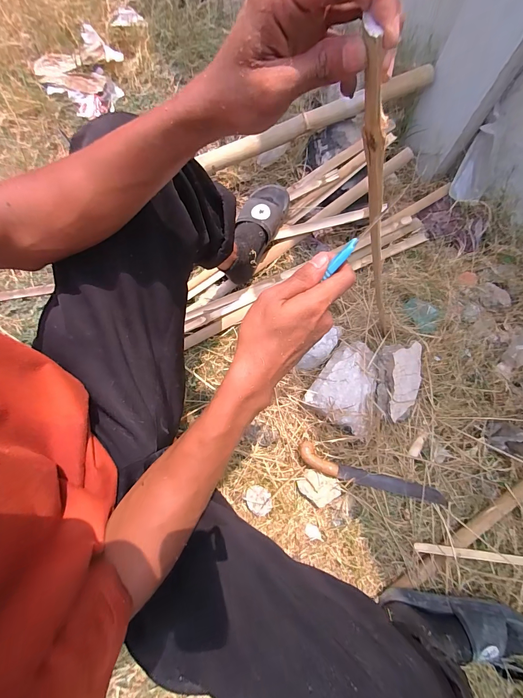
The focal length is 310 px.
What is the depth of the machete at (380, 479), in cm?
66.5
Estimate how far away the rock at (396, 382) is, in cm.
69.4
